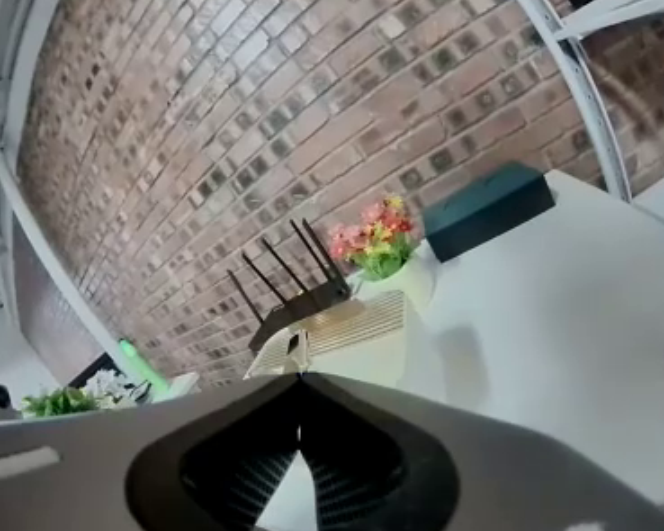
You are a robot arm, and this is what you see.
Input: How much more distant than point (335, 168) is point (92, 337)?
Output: Just about 98.4 centimetres.
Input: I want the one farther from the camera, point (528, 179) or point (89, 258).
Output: Point (89, 258) is deeper.
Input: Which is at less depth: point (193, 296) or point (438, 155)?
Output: It's point (438, 155).
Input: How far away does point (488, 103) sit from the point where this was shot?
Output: 47.2 centimetres.
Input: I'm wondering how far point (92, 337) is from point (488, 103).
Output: That's roughly 257.5 centimetres.
